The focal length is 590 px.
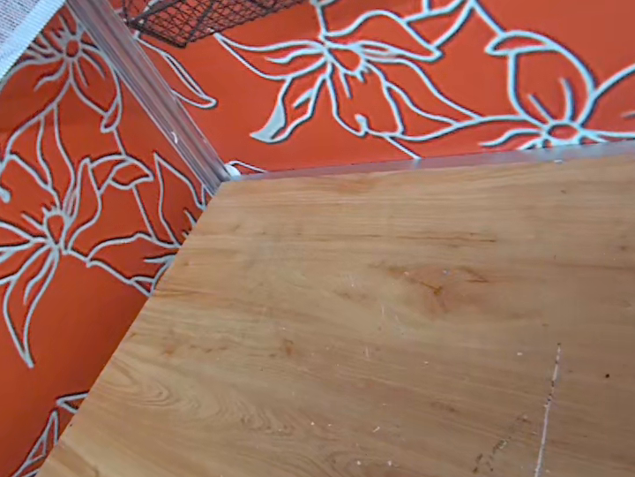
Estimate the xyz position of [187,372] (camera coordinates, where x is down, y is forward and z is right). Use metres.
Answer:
(0.149, 0.685, -0.157)

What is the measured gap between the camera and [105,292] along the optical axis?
828mm

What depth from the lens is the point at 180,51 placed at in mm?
814

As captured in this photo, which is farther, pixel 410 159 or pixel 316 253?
pixel 410 159

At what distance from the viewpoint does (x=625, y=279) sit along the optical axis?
0.517 metres

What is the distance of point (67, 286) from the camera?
779 millimetres

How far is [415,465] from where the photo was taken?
1.588ft

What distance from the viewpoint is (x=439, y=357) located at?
542 millimetres

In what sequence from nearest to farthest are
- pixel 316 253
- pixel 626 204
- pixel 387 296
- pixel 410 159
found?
pixel 626 204
pixel 387 296
pixel 316 253
pixel 410 159

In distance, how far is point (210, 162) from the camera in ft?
3.104

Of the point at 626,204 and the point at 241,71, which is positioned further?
the point at 241,71

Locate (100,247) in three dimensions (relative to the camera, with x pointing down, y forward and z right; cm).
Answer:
(1.1, 82.2, -31.6)

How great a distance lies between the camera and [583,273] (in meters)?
0.537

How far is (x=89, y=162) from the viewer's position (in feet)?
2.655

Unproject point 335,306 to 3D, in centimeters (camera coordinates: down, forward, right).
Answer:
(6.8, 64.4, 1.5)

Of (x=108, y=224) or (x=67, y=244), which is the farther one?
(x=108, y=224)

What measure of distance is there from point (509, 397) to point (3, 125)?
63.9 centimetres

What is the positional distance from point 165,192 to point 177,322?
239 millimetres

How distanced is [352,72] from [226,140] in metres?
0.266

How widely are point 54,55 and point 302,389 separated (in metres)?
0.529

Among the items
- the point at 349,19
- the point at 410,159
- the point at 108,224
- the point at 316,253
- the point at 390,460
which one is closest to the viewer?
the point at 390,460

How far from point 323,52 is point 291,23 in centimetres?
4.7

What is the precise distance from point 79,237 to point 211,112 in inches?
10.07
